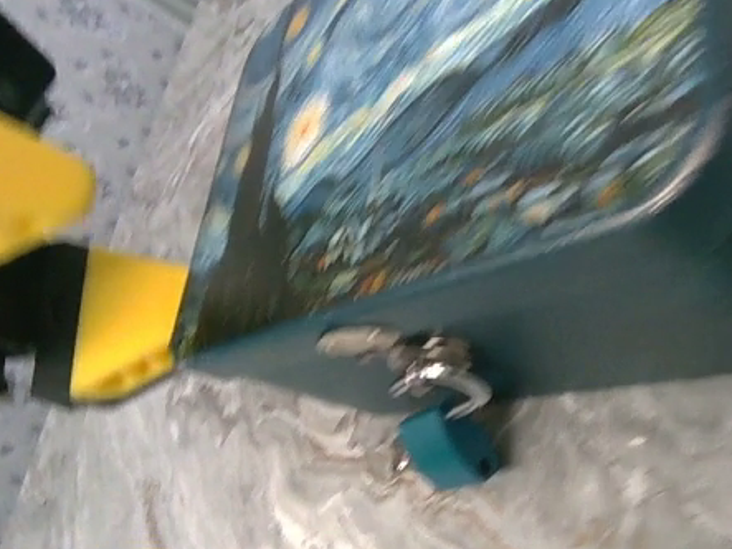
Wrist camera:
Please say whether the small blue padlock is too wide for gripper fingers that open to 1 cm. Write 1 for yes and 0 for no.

1

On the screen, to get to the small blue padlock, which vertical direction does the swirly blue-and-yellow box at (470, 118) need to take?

Down.

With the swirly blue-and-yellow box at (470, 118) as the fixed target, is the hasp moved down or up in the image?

Up.

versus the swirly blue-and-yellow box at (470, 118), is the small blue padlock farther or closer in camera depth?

Farther.

